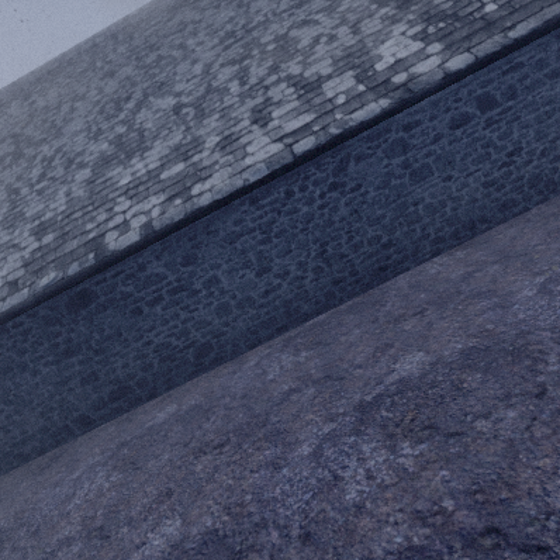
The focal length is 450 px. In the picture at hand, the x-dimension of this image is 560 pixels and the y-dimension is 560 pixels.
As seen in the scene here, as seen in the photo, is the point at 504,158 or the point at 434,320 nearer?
the point at 434,320

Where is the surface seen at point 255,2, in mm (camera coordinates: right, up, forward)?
(-617, 7090, 10886)

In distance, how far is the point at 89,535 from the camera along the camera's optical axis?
586 cm

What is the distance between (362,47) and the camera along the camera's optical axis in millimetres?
8607

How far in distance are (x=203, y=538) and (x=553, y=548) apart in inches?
124

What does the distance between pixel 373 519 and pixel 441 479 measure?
63 cm

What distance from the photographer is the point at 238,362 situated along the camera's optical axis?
28.6 ft

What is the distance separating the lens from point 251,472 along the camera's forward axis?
526cm

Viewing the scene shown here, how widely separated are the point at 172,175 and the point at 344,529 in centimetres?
702

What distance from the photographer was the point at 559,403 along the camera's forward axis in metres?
3.80

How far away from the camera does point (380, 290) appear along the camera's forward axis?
831 centimetres

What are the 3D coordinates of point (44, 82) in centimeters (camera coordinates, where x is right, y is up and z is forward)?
(-715, 607, 1346)

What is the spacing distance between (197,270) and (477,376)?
546cm

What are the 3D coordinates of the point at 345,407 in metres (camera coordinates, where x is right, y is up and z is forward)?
(0.78, -1.47, 5.44)

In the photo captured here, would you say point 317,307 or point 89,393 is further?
point 89,393

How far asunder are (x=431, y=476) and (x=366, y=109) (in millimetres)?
6108

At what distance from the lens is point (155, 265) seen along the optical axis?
860 cm

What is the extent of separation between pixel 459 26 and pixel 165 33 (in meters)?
7.95

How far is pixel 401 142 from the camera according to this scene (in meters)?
7.90

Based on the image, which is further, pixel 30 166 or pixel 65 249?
pixel 30 166

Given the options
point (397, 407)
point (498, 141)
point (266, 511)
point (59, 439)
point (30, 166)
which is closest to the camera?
point (266, 511)

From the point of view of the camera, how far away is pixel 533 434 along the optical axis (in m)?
3.67

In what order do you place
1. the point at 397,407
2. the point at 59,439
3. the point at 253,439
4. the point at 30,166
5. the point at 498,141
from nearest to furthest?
1. the point at 397,407
2. the point at 253,439
3. the point at 498,141
4. the point at 59,439
5. the point at 30,166
